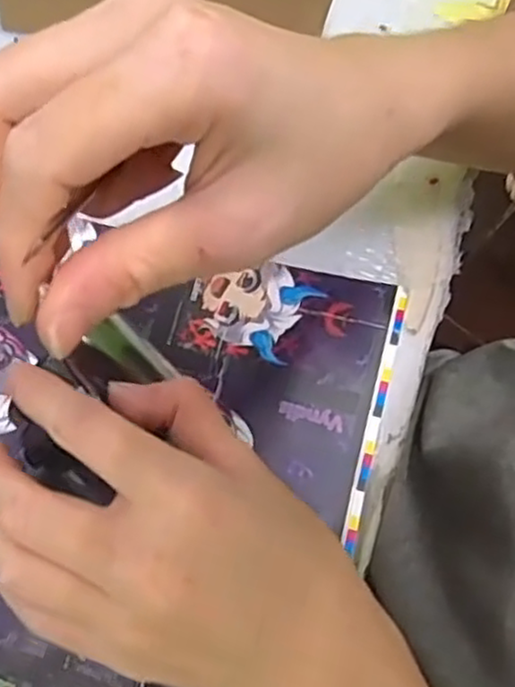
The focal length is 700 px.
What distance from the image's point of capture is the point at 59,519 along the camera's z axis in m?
0.18

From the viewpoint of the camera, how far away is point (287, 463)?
0.948 feet

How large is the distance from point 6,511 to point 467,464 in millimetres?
248

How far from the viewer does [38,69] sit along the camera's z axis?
140mm

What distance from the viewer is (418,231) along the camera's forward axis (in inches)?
13.12

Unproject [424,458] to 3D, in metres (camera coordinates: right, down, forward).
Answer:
(0.090, 0.064, 0.426)

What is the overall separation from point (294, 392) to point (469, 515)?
0.12 metres

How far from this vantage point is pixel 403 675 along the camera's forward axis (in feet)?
0.73

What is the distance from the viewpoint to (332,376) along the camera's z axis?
0.980ft

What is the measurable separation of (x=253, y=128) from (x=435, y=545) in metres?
0.29

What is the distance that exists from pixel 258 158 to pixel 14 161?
5.2 cm

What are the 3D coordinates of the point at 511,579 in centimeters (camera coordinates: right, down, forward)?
(9.8, 9.4, 30.9)

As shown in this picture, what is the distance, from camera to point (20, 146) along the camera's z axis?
0.13 metres

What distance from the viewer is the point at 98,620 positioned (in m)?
0.19

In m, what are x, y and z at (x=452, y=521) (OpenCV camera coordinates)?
(0.091, 0.087, 0.371)

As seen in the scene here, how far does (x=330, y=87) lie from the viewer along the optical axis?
16.6 centimetres

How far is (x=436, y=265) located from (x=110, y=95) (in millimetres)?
228
